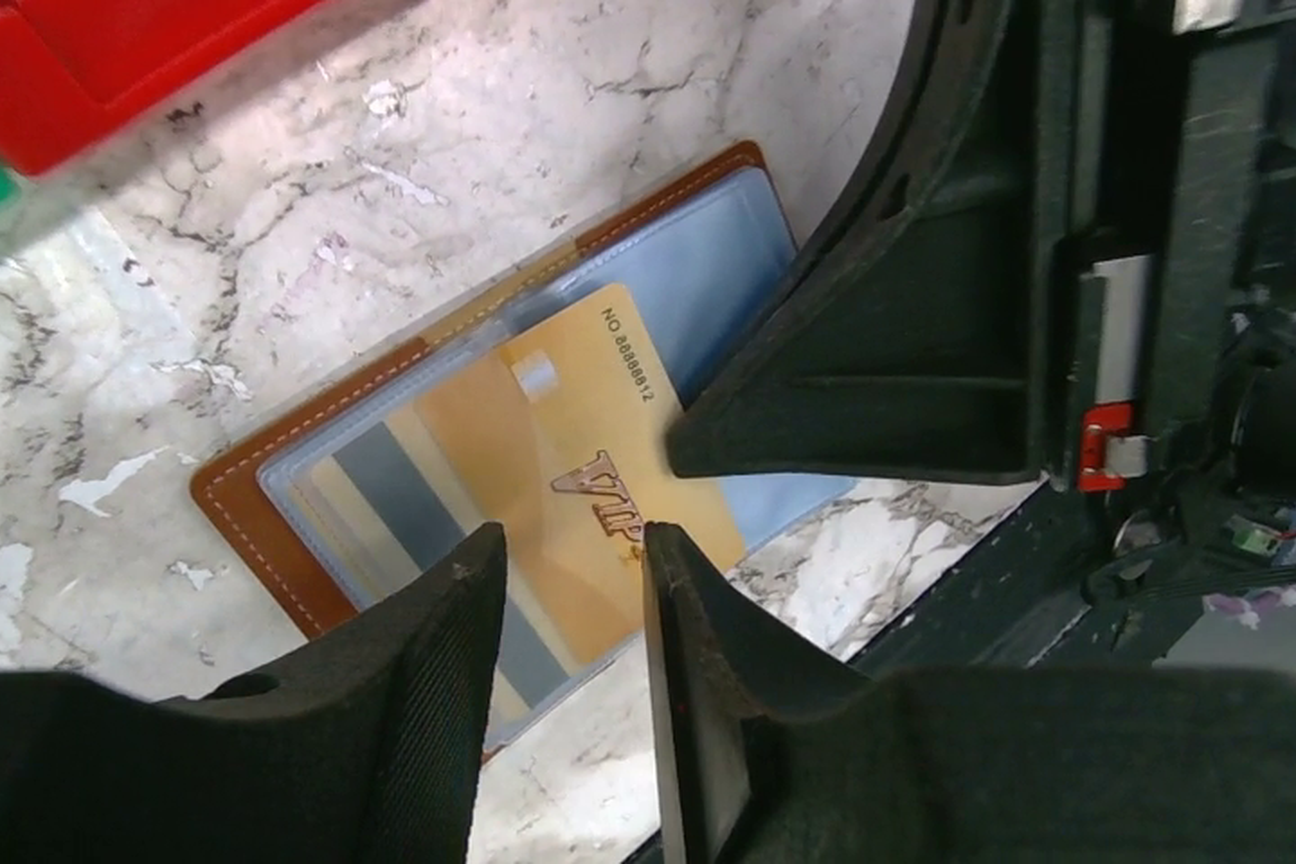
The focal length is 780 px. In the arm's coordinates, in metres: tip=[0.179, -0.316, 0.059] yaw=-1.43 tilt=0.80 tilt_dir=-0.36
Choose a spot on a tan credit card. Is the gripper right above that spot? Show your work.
Tan credit card: pixel (522, 445)
Spot straight below the gripper: (507, 493)
Gap right in the picture ≈ 0.004 m
Gap up in the picture ≈ 0.011 m
Picture right, in the arm's axes = (cos(yaw), sin(yaw)) = (cos(-1.43), sin(-1.43)) = (0.140, -0.990)
Picture up, in the arm's axes = (-sin(yaw), cos(yaw)) = (0.990, 0.140)
Move = gap right · picture right + gap up · picture up = 0.004 · (0.140, -0.990) + 0.011 · (0.990, 0.140) = (0.011, -0.002) m
Target = tip + move = (0.179, -0.316) + (0.011, -0.002) = (0.190, -0.318) m
Length of the move = √(0.011² + (-0.002)²) = 0.011 m
Lined up (within 0.02 m)? 0.011 < 0.02, so yes
